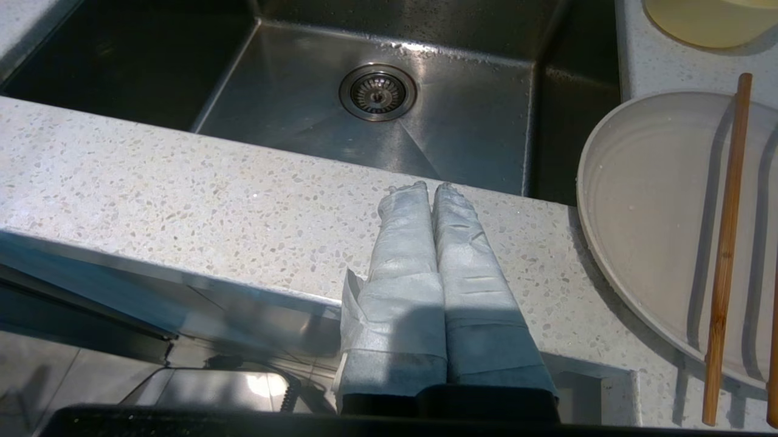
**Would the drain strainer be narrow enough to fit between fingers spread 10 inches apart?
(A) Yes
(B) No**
(A) Yes

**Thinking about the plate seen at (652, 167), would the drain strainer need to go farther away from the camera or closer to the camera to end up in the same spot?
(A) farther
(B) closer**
(B) closer

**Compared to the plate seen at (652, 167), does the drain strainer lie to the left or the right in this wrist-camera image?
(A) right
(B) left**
(B) left

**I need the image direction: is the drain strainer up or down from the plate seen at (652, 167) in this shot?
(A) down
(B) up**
(B) up

